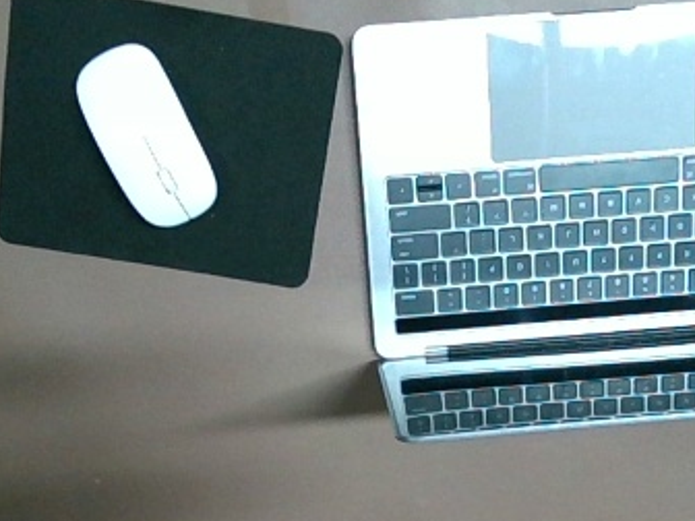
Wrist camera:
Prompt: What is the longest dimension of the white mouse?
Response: 111mm

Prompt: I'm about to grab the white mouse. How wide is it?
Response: 57mm

